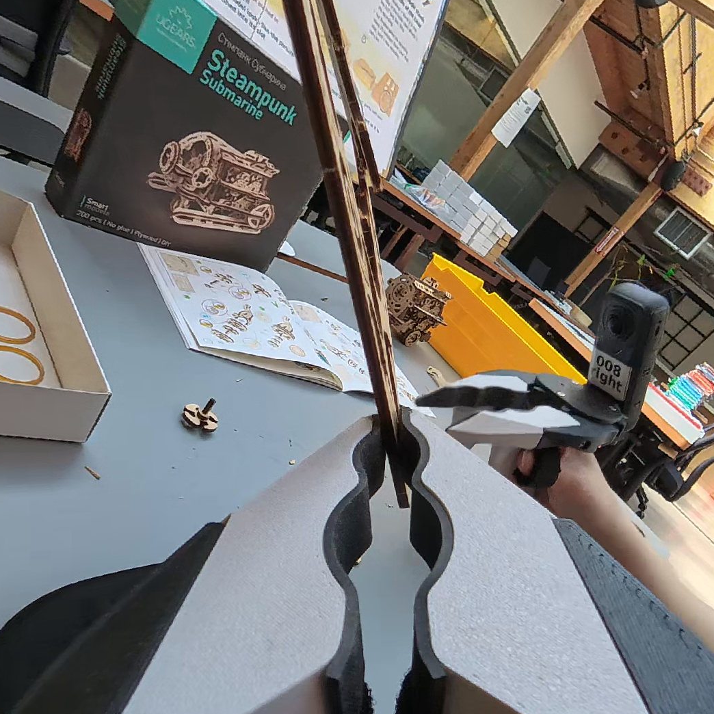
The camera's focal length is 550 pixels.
Measured from the camera, the laser-cut wooden parts sheet at pixel [323, 95] is 10.0 centimetres away.
Relative to the camera, the surface at [463, 200] is deeper than the surface at [450, 269] by 276.5 centimetres.
Relative to the camera, the surface at [412, 430] sits at a depth of 12.0 centimetres.
The camera sees the surface at [354, 464] at a depth of 10.9 centimetres.
In camera coordinates, the surface at [174, 520] has a depth of 26.3 centimetres.
Between the laser-cut wooden parts sheet at pixel [323, 95] and the surface at [463, 200], the distance is 374.5 centimetres.
The camera sees the surface at [548, 650] at a depth of 6.4 centimetres.
The distance between the camera and the surface at [208, 150] comes out to 47.9 centimetres.
